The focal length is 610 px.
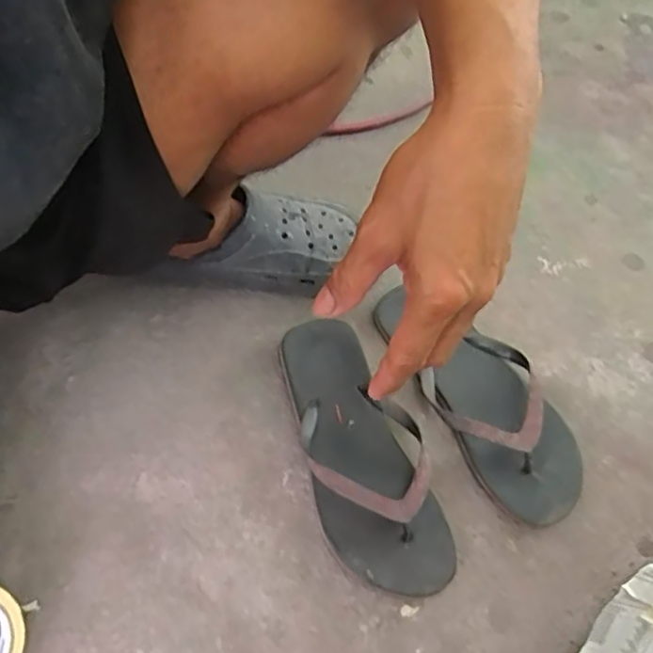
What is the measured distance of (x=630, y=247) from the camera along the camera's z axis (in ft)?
2.345

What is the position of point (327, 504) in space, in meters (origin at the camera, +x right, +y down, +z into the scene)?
(0.001, 0.155, 0.535)

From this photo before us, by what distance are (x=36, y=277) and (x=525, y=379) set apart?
1.466ft

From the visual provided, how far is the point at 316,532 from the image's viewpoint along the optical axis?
0.539 meters

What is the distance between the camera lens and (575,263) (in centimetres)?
70.3

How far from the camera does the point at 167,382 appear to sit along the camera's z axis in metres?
0.600

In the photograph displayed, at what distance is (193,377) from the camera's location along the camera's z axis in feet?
1.986

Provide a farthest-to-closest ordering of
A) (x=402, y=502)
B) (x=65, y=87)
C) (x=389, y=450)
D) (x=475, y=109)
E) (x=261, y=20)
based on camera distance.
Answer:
(x=389, y=450) → (x=402, y=502) → (x=261, y=20) → (x=65, y=87) → (x=475, y=109)

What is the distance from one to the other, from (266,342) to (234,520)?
7.15 inches

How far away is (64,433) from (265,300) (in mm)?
235

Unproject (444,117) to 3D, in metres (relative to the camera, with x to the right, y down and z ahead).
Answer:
(0.054, -0.095, 0.280)

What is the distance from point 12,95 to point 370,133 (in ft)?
1.896

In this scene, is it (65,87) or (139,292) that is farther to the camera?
(139,292)

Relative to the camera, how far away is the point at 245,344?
0.628 meters

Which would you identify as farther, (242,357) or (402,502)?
(242,357)

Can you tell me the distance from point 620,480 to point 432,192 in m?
0.424

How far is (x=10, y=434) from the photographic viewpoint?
22.40 inches

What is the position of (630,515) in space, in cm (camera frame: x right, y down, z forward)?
(28.0, 17.3, 56.5)

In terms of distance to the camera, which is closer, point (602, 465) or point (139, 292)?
point (602, 465)

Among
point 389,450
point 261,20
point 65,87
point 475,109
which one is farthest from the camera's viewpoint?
point 389,450

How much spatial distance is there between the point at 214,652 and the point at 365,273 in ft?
1.145

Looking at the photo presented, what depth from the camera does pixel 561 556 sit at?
1.776 ft

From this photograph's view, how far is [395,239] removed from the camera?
30.2 cm
